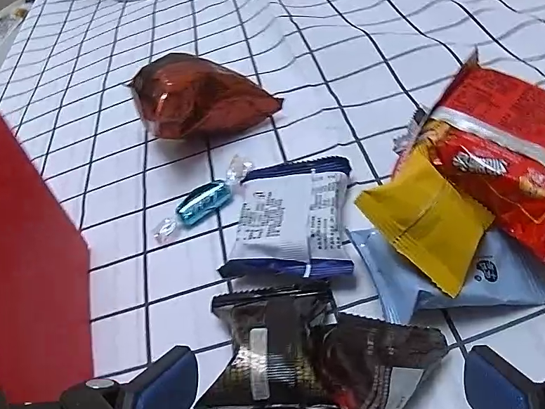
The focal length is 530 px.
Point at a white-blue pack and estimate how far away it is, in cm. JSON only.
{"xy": [291, 218], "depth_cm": 26.5}
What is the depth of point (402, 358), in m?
0.188
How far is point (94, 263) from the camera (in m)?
0.292
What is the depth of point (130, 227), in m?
0.309
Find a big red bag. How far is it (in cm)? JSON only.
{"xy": [534, 168], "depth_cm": 21.9}
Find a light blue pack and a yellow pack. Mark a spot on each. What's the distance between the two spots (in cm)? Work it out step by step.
Light blue pack: at (407, 290), depth: about 21.5 cm
Yellow pack: at (424, 223), depth: about 21.4 cm
Difference in the image plane: about 2.8 cm
Depth difference = 21.5 - 21.4 = 0.1 cm
Total distance = sqrt(difference in the image plane^2 + depth difference^2) = sqrt(2.8^2 + 0.1^2) = 2.8 cm
